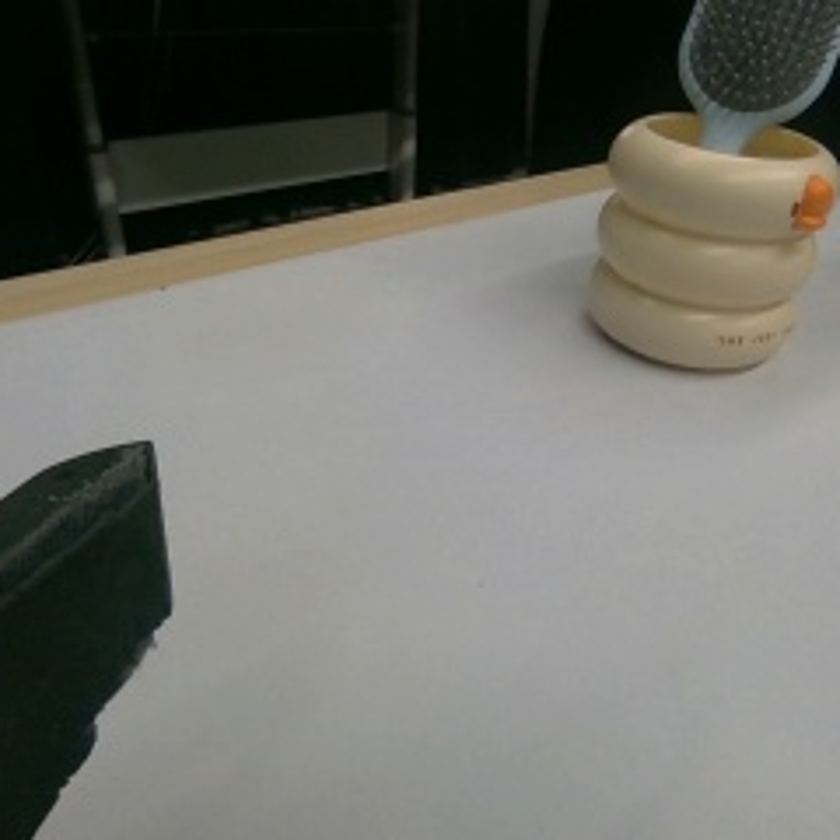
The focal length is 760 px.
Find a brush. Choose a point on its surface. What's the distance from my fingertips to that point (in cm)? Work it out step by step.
Where the fingertips would meet: at (538, 463), depth ≈ 11.2 cm
Brush: at (761, 43), depth ≈ 32.8 cm
Ahead = object depth - fingertip depth = 32.8 - 11.2 = 21.6 cm
Right of the fingertips ≈ 11.8 cm
Down from the fingertips ≈ -17.0 cm
Straight-line distance = √(ahead² + right² + down²) = √(21.6² + 11.8² + (-17.0)²) = 29.9 cm
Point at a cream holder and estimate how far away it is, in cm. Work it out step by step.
Location: (712, 218)
Opposite edges: (601, 229), (812, 260)
Span in the image = √((812 - 601)² + (260 - 229)²) = 213 px
Physical span ≈ 9.4 cm
Depth = focal length × physical span / span in the image = 760 × 9.4 / 213 = 33.5 cm
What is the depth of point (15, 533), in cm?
6.3
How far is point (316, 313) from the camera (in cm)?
38.1
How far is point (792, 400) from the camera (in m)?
0.347
